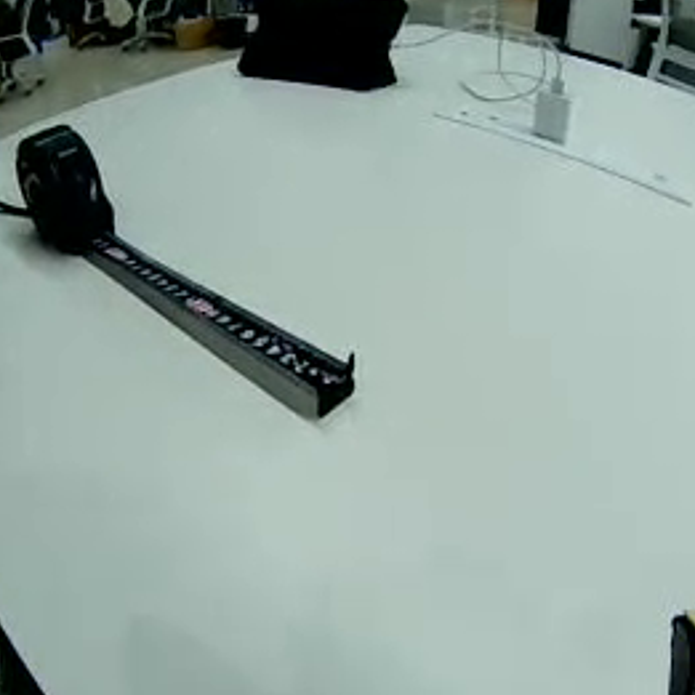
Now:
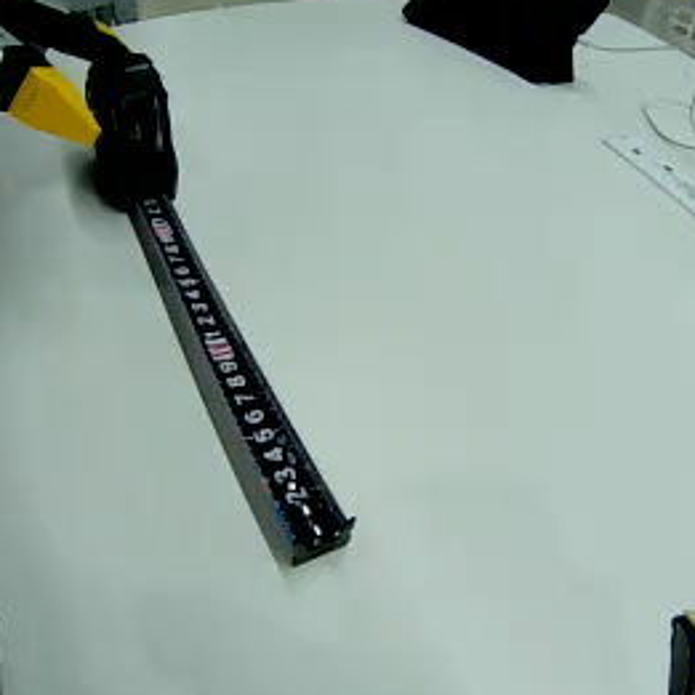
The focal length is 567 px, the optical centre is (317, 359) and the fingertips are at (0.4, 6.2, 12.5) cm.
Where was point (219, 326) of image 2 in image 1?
[195, 294]
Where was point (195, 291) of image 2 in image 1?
[163, 280]
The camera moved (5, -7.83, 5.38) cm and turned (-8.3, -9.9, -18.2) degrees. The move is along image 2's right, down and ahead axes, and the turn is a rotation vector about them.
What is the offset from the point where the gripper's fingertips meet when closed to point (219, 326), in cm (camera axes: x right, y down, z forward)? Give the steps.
Same point in image 1: (195, 294)
Lens distortion: small
With the camera's turn undone = (195, 294) rotated by (8.3, 9.9, 18.2) degrees = (331, 192)
Parallax in y = 192 - 326 = -134 px
Pixels from centre = 192 - 359 = -167 px
Depth = (focal length * move down - pixels from centre * move ahead) / parallax = (567 * (-7.83) - (-167) * 5.38) / (-134) = (-4439.61 - (-898.46)) / (-134) = -3541.15 / (-134) = 26.4 cm
Right of the camera = (x - centre x) * depth / focal length = (219 - 317) * 26.4 / 567 = -4.6 cm
Down from the camera = (y - centre y) * depth / focal length = (326 - 359) * 26.4 / 567 = -1.5 cm
From the fingertips = (right, down, depth) - fingertips = (-4.6, -1.5, 26.4) - (0.4, 6.2, 12.5) = (-5.0, -7.7, 13.9) cm
Would the fingertips close on that exact spot? no
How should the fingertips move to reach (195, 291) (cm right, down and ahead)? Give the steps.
Same point in image 1: (163, 280)
Lens distortion: small
With the camera's turn undone = (163, 280) rotated by (8.3, 9.9, 18.2) degrees = (305, 169)
Parallax in y = 169 - 291 = -122 px
Pixels from centre = 169 - 359 = -190 px
Depth = (focal length * move down - pixels from centre * move ahead) / parallax = (567 * (-7.83) - (-190) * 5.38) / (-122) = (-4439.61 - (-1022.2)) / (-122) = -3417.41 / (-122) = 28.0 cm
Right of the camera = (x - centre x) * depth / focal length = (195 - 317) * 28.0 / 567 = -6.0 cm
Down from the camera = (y - centre y) * depth / focal length = (291 - 359) * 28.0 / 567 = -3.4 cm
From the fingertips = (right, down, depth) - fingertips = (-6.0, -3.4, 28.0) - (0.4, 6.2, 12.5) = (-6.4, -9.6, 15.5) cm
Would the fingertips close on that exact spot? no
